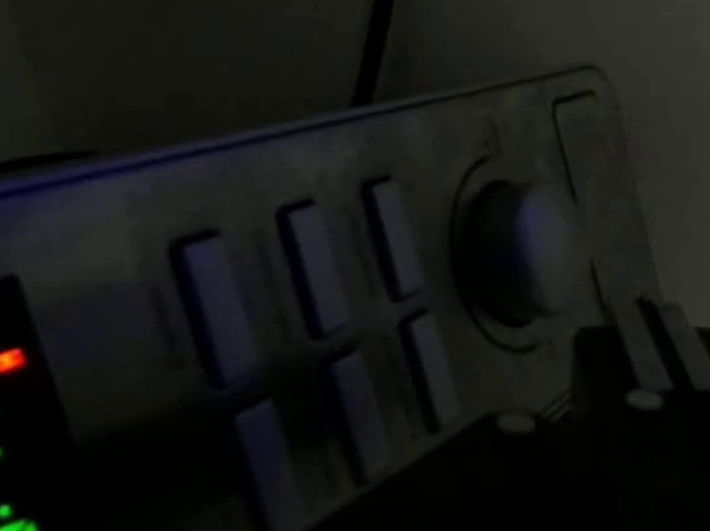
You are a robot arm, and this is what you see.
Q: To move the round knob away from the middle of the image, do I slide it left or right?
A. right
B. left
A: A
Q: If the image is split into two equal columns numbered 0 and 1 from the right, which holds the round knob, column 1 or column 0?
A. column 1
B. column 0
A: B
